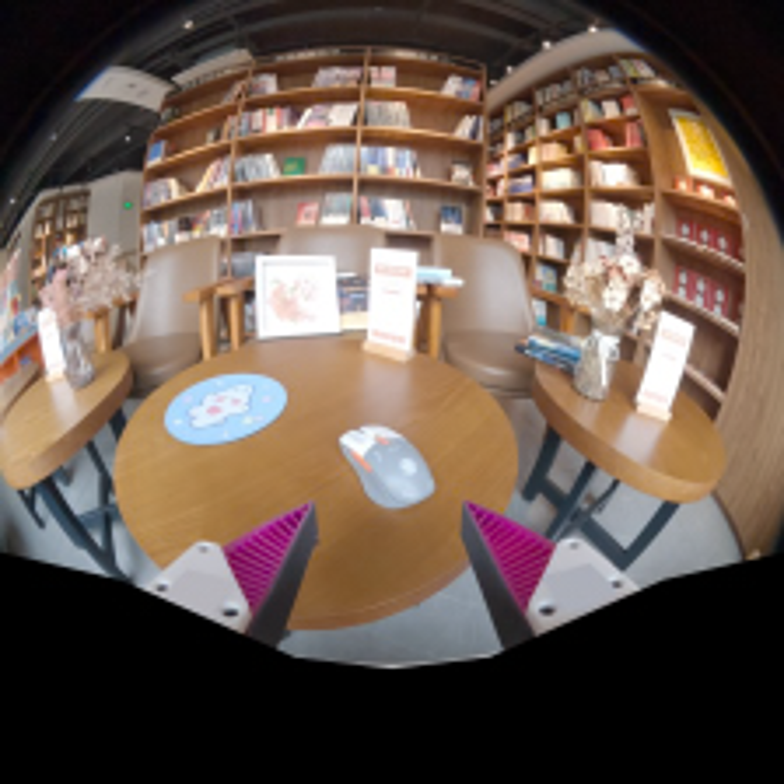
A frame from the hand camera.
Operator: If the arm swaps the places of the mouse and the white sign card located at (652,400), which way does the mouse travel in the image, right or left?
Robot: Right
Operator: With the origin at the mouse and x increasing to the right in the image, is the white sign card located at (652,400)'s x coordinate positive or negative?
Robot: Positive
